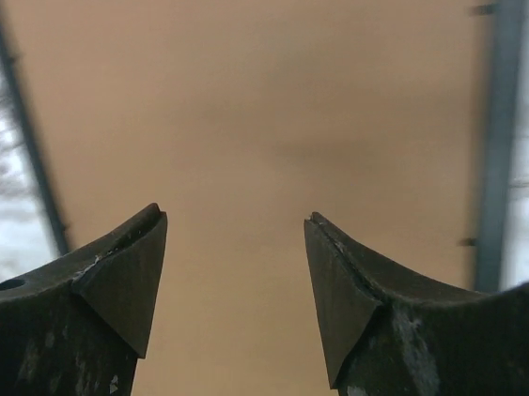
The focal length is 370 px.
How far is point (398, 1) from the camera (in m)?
0.203
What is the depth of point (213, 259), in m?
0.290
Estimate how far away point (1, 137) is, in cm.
34.0
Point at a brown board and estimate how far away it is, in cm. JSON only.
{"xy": [245, 86], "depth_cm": 24.8}
